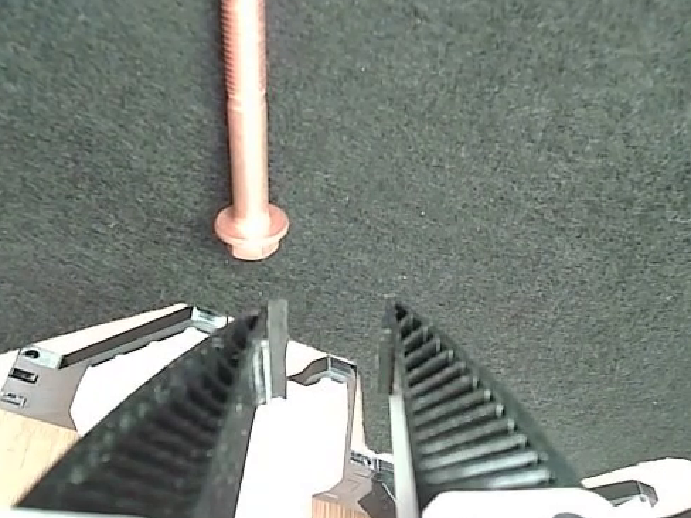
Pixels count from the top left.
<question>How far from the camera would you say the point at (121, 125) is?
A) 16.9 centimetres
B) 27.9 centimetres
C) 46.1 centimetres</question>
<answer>A) 16.9 centimetres</answer>
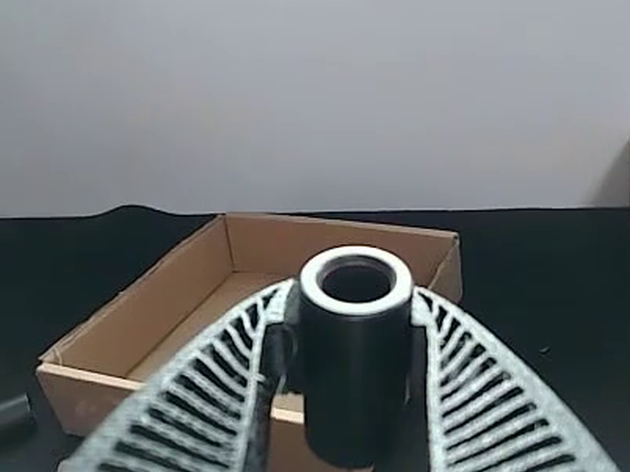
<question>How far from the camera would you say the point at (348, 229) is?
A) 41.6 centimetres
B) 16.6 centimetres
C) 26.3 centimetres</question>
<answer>A) 41.6 centimetres</answer>
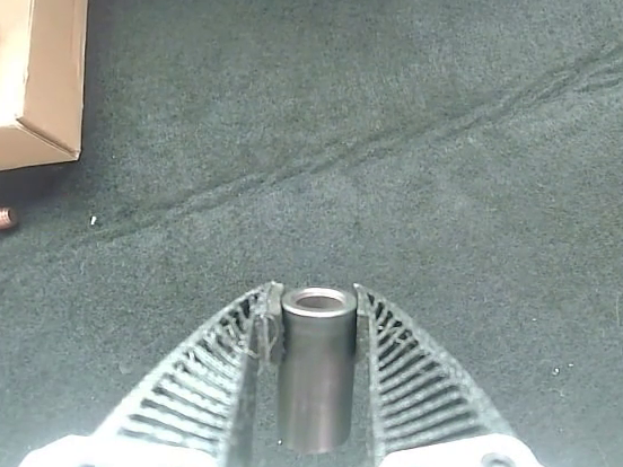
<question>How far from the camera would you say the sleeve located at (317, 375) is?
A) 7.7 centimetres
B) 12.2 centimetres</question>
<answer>B) 12.2 centimetres</answer>
